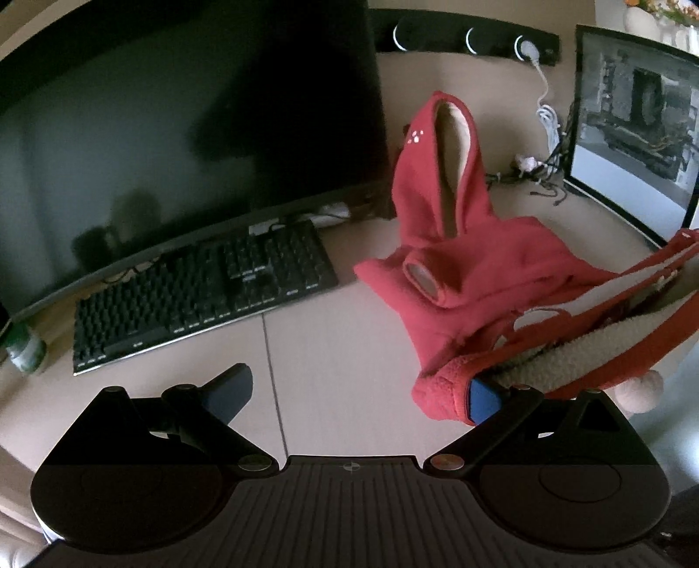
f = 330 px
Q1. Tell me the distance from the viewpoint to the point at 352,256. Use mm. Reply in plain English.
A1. The distance between the lens and the point at 352,256 is 504 millimetres.

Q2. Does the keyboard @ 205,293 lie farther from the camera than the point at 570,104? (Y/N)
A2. N.

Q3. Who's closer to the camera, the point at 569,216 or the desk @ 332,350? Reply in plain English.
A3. Weighing the point at 569,216 against the desk @ 332,350 for camera distance, the nearer is the desk @ 332,350.

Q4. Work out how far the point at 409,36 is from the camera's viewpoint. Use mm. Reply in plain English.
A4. Measured from the camera, the point at 409,36 is 418 millimetres away.

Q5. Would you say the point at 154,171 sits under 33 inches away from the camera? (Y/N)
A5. Y.

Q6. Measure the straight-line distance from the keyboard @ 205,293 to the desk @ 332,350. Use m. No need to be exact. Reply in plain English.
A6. In the real scene, the keyboard @ 205,293 and the desk @ 332,350 are separated by 0.19 metres, point to point.

